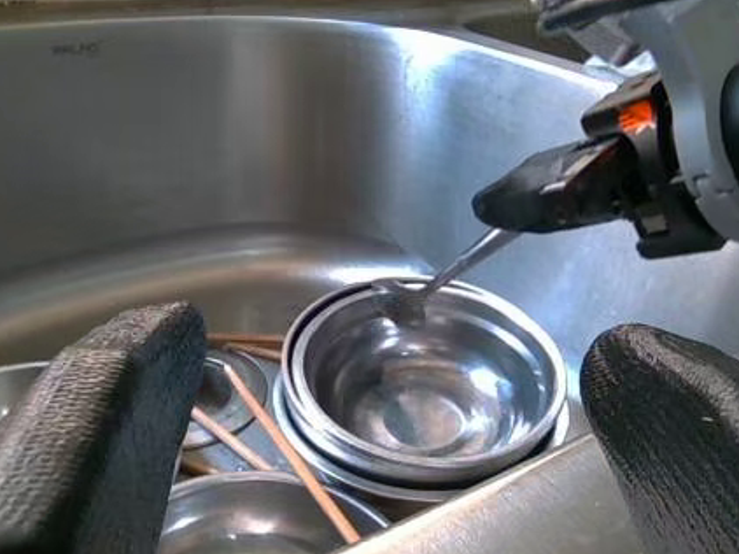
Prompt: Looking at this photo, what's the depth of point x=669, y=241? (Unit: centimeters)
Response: 23.3 centimeters.

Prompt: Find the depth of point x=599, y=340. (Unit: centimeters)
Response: 10.2 centimeters.

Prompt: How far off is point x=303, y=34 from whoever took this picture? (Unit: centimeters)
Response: 51.2 centimeters.

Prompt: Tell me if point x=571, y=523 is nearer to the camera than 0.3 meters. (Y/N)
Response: Y.

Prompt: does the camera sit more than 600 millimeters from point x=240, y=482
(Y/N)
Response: N.

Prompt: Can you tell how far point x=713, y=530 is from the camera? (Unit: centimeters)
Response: 7.1 centimeters.

